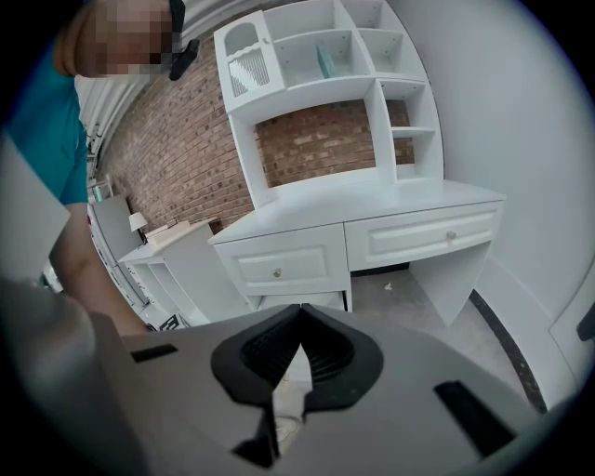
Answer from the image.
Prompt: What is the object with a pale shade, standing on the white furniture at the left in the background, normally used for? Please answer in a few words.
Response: Providing light

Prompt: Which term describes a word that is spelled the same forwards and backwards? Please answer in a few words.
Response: A palindrome

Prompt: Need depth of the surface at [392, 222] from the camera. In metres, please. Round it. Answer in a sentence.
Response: Measured from the camera, the surface at [392, 222] is 0.30 meters away.

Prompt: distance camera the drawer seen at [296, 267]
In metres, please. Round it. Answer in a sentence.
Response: In camera coordinates, the drawer seen at [296, 267] has a depth of 0.40 meters.

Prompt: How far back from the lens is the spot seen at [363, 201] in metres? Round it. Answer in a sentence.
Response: The spot seen at [363, 201] has a depth from the camera of 0.40 meters.

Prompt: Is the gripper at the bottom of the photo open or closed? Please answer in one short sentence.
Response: The gripper appears to be closed, with its dark jaws meeting at the tip.

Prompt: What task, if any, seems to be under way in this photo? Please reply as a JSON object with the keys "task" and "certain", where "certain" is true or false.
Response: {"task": "possibly approaching the white desk with the gripper, though the exact task is unclear", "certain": false}

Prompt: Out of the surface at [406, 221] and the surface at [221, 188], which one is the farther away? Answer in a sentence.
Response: Seen from the camera, of the surface at [406, 221] and the surface at [221, 188] the further one is the surface at [221, 188].

